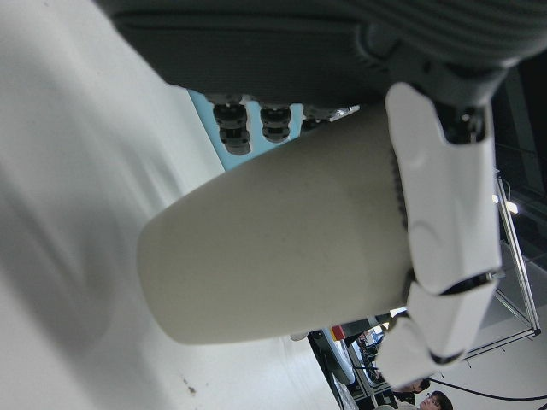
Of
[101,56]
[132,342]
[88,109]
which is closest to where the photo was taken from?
[132,342]

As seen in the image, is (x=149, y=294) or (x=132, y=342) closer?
(x=149, y=294)

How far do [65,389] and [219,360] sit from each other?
0.418 ft

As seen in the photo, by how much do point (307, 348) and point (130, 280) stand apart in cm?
39.0

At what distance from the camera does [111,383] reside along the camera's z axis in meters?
0.140

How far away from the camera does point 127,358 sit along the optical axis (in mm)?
154

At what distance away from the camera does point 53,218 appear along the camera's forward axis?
146 mm

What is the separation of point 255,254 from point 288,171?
2.5 centimetres

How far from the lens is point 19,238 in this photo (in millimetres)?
127

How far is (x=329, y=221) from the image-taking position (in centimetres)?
10.2

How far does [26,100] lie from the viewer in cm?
16.1

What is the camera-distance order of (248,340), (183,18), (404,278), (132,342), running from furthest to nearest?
(132,342) > (248,340) > (404,278) > (183,18)

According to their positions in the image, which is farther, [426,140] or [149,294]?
[149,294]

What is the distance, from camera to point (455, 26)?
5.9 cm

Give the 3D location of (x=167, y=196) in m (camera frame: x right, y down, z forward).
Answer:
(-0.072, -0.004, 0.267)

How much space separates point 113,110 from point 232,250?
6.56 inches

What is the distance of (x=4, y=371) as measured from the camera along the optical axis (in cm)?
10.4

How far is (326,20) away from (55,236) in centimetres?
12.4

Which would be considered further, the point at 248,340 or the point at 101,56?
the point at 101,56

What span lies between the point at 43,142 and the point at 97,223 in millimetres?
39

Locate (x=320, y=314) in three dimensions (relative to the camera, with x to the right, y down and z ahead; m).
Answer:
(0.013, 0.032, 0.112)

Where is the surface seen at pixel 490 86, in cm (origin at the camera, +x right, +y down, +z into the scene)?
(3.7, -2.0, 6.7)

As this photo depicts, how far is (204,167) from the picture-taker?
391mm
